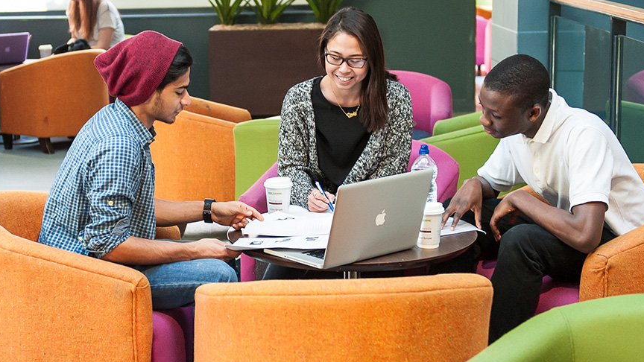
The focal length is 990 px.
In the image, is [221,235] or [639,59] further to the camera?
[221,235]

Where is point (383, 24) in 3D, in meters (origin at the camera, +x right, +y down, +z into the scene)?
(0.58, -1.46, 9.23)

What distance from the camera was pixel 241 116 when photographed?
564cm

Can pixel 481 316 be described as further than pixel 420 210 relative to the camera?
No

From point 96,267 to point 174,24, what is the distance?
7123 millimetres

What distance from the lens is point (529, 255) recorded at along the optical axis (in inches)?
111

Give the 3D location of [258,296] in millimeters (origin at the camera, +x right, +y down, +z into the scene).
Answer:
(-139, 251, 2157)

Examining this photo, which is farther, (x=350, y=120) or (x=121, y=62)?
(x=350, y=120)

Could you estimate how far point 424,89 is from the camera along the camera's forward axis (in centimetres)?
573

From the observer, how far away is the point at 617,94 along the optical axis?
4.51m

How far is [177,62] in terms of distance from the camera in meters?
2.91

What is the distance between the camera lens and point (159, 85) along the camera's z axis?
2886mm

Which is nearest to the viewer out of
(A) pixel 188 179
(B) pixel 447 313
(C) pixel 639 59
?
(B) pixel 447 313

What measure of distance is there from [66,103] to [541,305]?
551cm

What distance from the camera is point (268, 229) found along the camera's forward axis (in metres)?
2.92

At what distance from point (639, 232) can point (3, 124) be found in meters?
6.06

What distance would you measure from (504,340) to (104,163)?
123cm

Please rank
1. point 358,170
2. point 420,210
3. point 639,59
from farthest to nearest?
point 639,59, point 358,170, point 420,210

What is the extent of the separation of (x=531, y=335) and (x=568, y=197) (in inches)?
44.5

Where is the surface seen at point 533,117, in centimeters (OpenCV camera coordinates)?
(63, -19, 296)

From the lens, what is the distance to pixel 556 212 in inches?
112

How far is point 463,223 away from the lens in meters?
3.15

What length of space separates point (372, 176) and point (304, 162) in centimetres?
25
